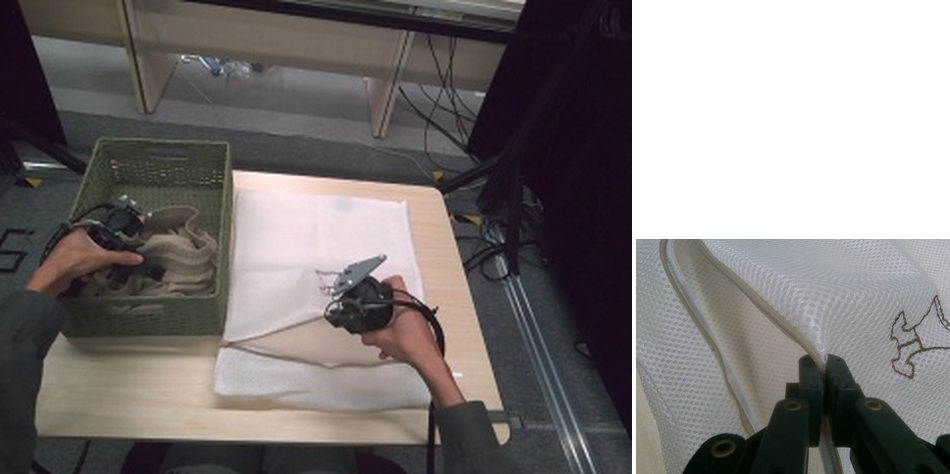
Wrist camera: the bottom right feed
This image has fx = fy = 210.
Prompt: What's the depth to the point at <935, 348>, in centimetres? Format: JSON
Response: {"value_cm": 19.0}

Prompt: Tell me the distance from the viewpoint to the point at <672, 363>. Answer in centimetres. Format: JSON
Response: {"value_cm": 11.4}

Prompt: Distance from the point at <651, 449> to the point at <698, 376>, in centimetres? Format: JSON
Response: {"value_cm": 10.2}

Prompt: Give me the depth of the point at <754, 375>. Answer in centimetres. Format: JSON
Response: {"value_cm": 16.1}

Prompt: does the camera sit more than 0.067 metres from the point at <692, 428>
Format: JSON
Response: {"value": true}

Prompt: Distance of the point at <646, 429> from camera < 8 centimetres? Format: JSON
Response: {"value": false}

